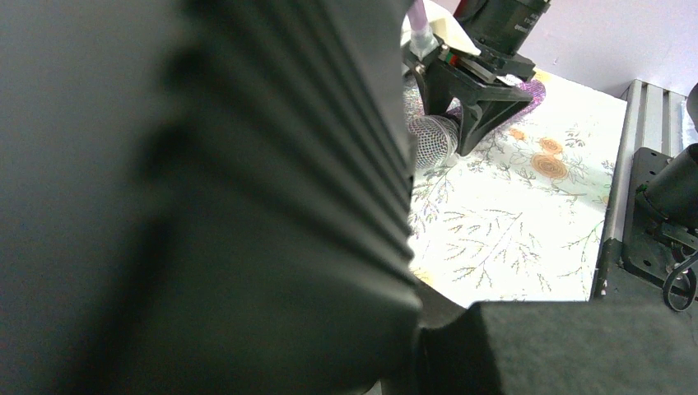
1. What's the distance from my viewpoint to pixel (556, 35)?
Approximately 57.2 cm.
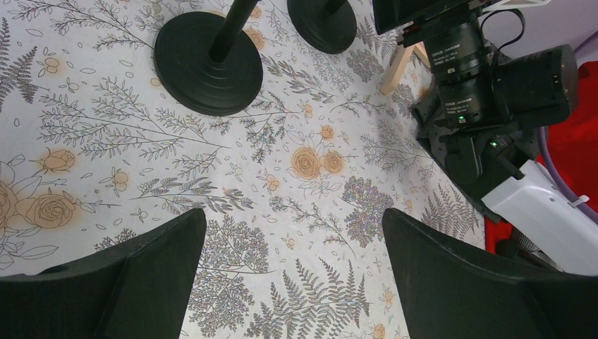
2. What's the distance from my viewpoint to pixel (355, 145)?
Approximately 40.9 cm.
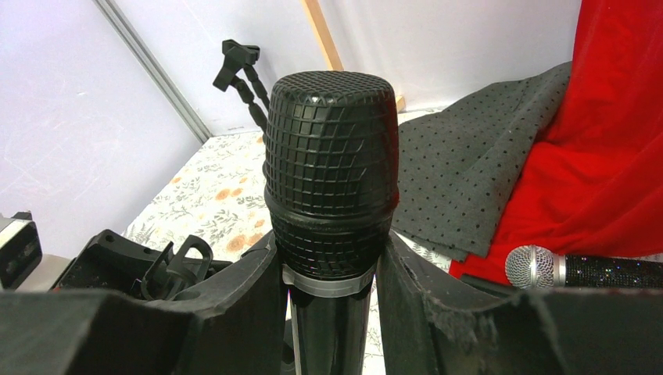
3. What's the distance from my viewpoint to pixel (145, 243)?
Approximately 72.6 cm.
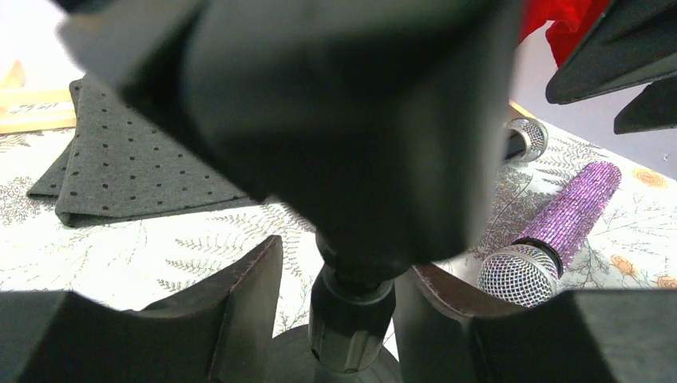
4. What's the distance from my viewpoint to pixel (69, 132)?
Approximately 35.7 cm.
